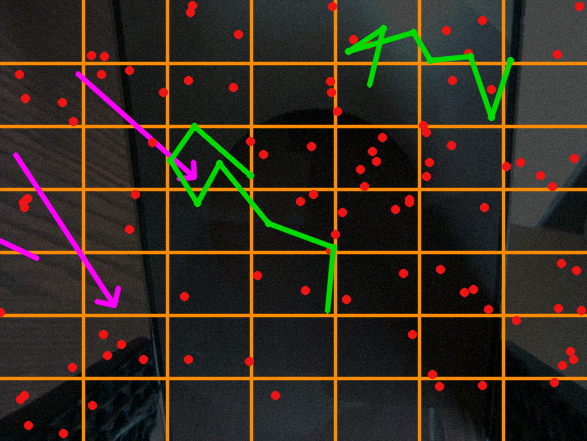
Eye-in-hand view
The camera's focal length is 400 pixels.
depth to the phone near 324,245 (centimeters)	8.8
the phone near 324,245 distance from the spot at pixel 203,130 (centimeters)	3.5
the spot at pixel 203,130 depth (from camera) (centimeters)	8.4
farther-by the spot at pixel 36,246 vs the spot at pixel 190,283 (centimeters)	17.2
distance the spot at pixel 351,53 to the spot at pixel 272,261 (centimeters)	4.7
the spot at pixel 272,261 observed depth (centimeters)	9.0
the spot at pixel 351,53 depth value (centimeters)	7.8
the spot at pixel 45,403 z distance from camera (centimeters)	6.7
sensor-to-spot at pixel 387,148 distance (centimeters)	8.2
